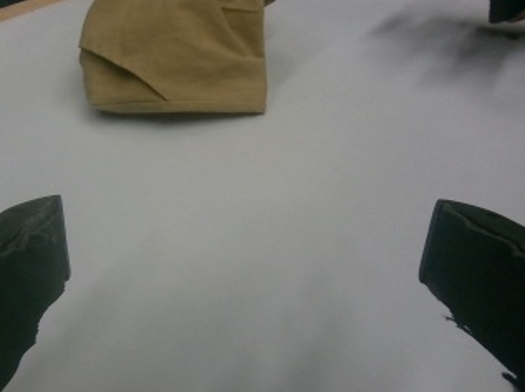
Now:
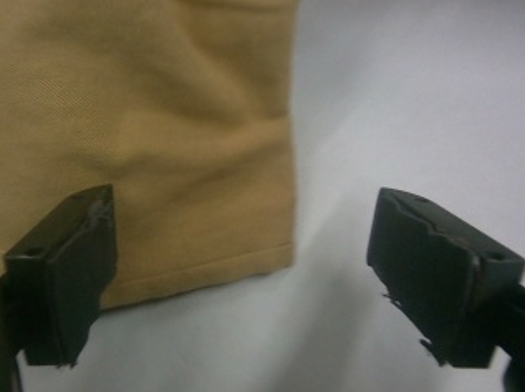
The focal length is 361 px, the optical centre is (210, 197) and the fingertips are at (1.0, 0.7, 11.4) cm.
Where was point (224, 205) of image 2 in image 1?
[240, 82]
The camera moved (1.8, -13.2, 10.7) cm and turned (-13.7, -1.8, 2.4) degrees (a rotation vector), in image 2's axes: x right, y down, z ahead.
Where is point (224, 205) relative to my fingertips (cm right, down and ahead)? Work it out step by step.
Same point in image 1: (240, 82)
Lens distortion: small
Without the rotation = (240, 82) rotated by (13.7, 1.8, -2.4) degrees = (248, -25)
Shift in y = -25 - 205 = -230 px
Pixels from centre = -25 - 197 = -222 px
Depth = (focal length * move down - pixels from centre * move ahead) / shift = (361 * (-13.2) - (-222) * 10.7) / (-230) = (-4765.2 - (-2375.4)) / (-230) = -2389.8 / (-230) = 10.4 cm
Right of the camera = (x - centre x) * depth / focal length = (224 - 210) * 10.4 / 361 = 0.4 cm
Down from the camera = (y - centre y) * depth / focal length = (205 - 197) * 10.4 / 361 = 0.2 cm
Offset = (right, down, depth) - fingertips = (0.4, 0.2, 10.4) - (1.0, 0.7, 11.4) = (-0.6, -0.5, -1.0) cm
Would closing now pinch that exact spot? yes
